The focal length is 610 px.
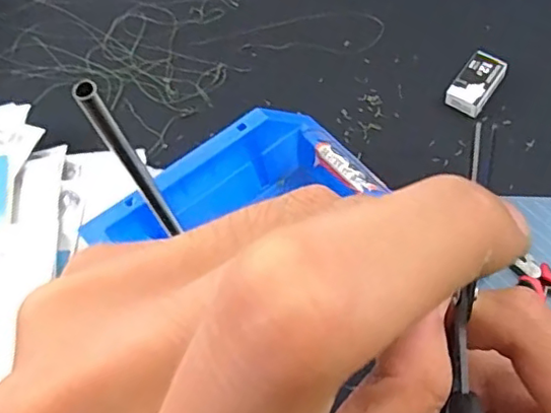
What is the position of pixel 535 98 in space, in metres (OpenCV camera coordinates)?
(0.236, -0.099, 0.523)

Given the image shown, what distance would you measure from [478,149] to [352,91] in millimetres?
126

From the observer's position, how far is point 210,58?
1.951ft

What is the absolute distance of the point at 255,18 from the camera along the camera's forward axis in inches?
24.22

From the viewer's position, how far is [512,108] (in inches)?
20.51

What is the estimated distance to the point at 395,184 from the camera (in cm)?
49.8

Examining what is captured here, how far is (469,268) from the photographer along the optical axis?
0.07 meters

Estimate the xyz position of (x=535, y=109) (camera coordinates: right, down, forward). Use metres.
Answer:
(0.233, -0.089, 0.517)

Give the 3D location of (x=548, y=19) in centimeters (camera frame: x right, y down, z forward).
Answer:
(27.2, -18.8, 57.2)

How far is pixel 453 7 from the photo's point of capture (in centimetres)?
59.4

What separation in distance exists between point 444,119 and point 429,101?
0.02 metres

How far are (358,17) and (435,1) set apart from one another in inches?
3.22

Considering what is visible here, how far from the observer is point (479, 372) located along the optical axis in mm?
170

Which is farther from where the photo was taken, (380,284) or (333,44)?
(333,44)

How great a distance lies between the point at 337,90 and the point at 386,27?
9.1cm

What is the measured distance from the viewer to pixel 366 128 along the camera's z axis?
53.3 cm

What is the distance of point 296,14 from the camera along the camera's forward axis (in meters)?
0.61

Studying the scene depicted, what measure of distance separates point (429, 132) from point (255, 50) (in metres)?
0.19

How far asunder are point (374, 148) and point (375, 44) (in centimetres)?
12.0
